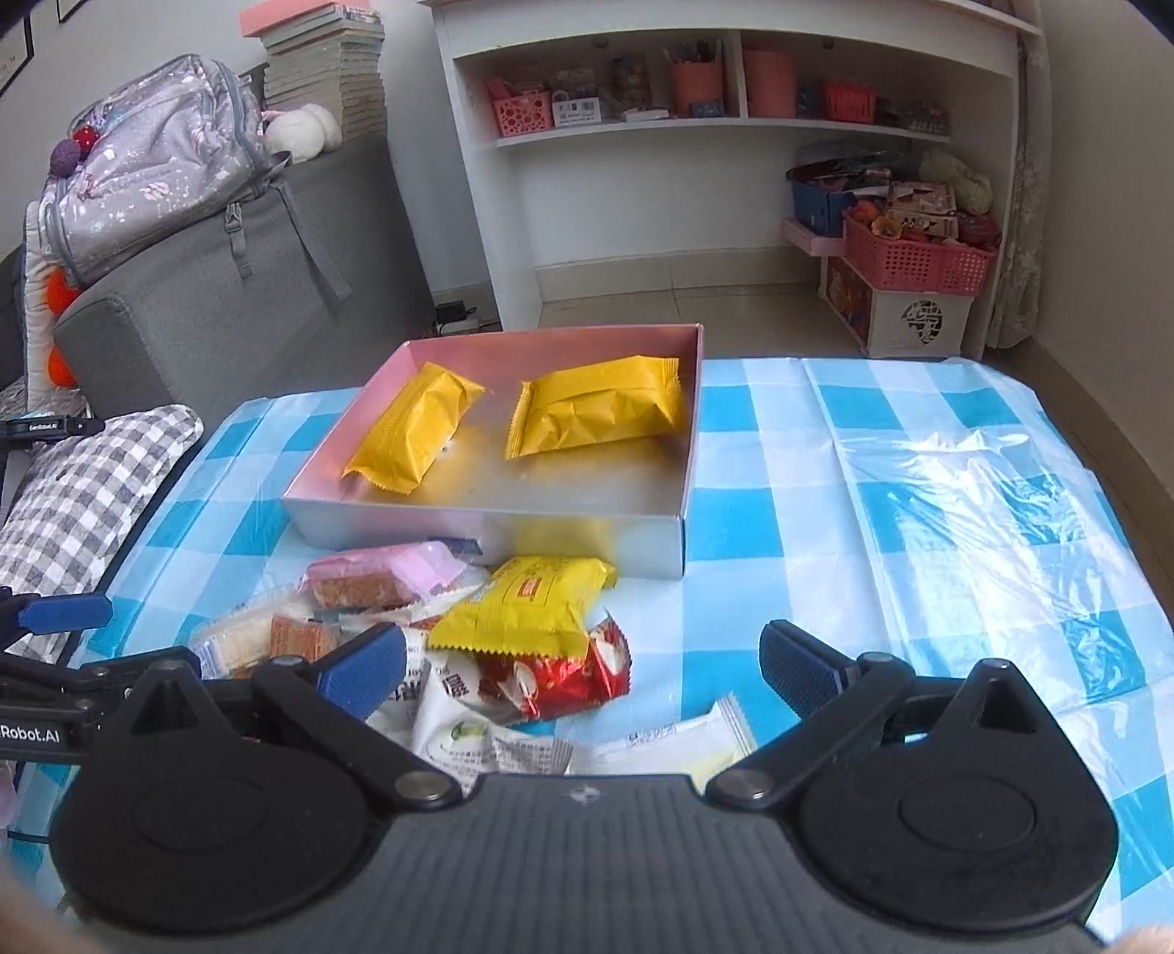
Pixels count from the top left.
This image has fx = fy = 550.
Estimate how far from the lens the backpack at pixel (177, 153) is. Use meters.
0.421 m

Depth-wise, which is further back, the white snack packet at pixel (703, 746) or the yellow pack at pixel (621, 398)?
the yellow pack

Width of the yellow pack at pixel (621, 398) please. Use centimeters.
5.1 cm

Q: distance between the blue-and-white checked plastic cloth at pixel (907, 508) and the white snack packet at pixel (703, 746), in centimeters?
19.2 cm

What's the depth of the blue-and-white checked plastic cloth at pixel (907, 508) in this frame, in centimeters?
28.3 cm

